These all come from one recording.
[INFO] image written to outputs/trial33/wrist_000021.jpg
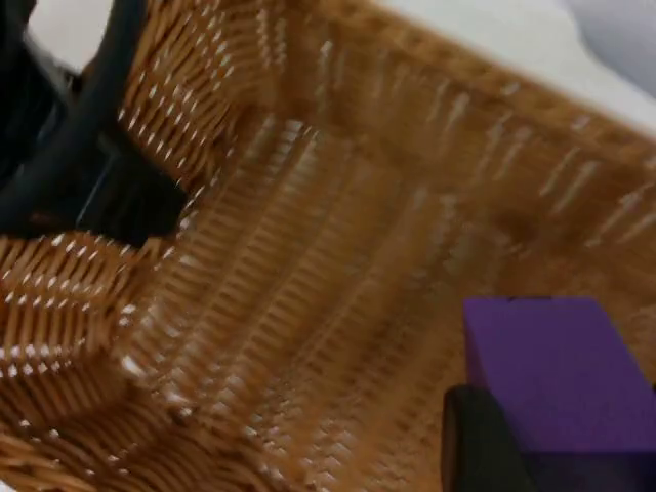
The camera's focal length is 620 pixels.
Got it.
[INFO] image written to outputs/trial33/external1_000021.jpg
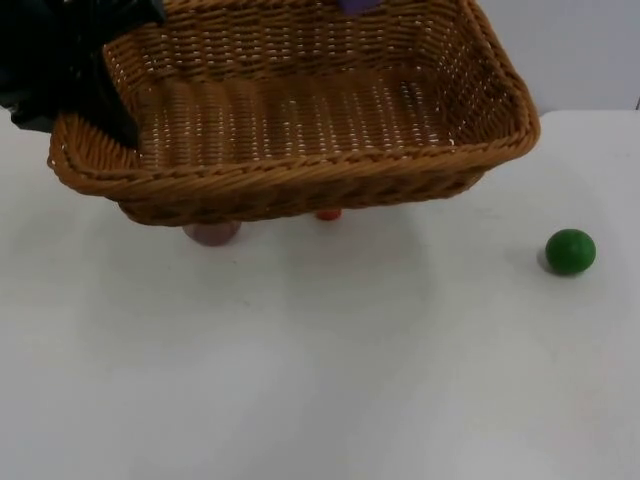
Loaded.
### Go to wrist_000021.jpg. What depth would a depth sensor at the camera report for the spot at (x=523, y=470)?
0.084 m

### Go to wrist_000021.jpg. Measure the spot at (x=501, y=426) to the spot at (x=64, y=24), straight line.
0.570 m

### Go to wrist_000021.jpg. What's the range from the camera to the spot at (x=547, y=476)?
0.127 m

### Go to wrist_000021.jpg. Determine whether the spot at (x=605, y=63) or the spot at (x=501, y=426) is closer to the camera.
the spot at (x=501, y=426)

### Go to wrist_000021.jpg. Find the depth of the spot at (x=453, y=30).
0.556 m

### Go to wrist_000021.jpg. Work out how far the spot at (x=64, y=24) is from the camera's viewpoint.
0.549 m

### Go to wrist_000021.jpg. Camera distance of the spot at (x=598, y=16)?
0.511 m

